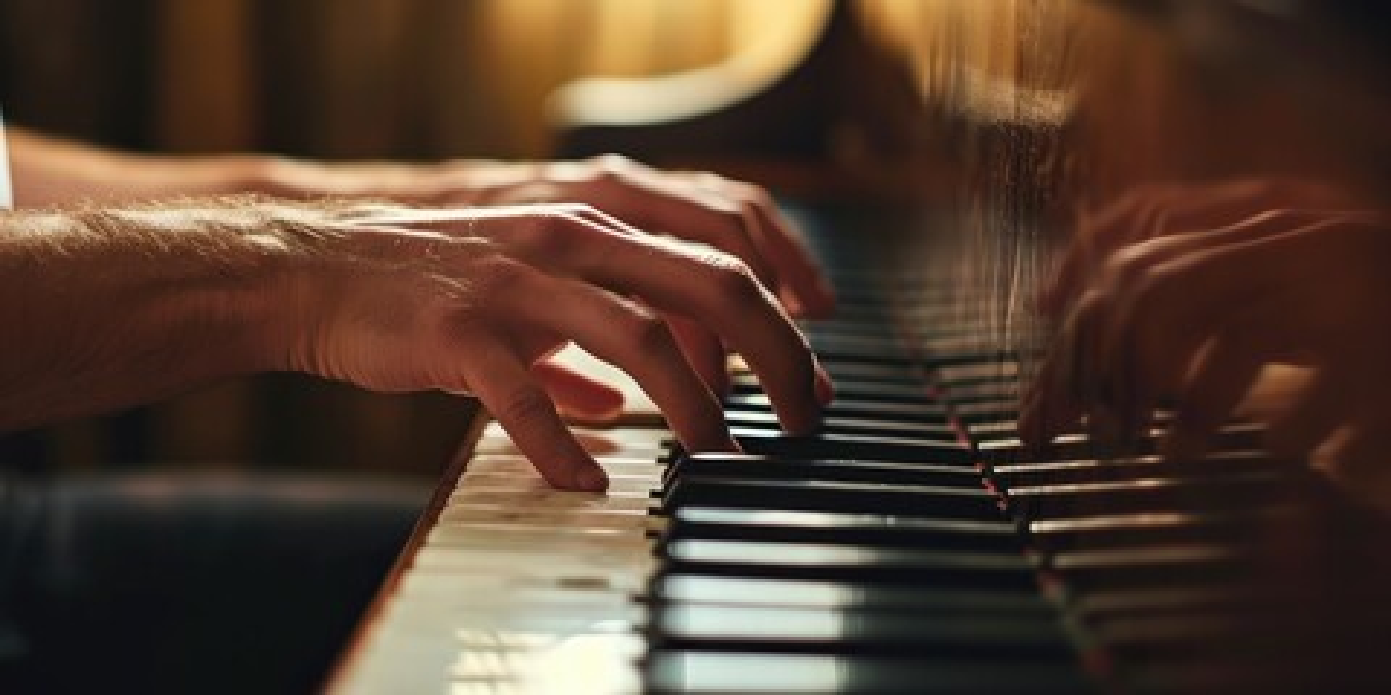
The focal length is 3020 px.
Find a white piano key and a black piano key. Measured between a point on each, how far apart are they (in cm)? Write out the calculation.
White piano key: pixel (534, 540), depth: about 71.1 cm
Black piano key: pixel (856, 632), depth: about 64.4 cm
Offset in the image plane: about 7.4 cm
Depth offset = 71.1 - 64.4 = 6.7 cm
Distance = sqrt(offset in the image plane^2 + depth offset^2) = sqrt(7.4^2 + 6.7^2) = 10.0 cm
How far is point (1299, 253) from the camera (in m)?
0.588
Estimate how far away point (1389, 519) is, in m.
0.556
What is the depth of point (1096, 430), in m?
0.685
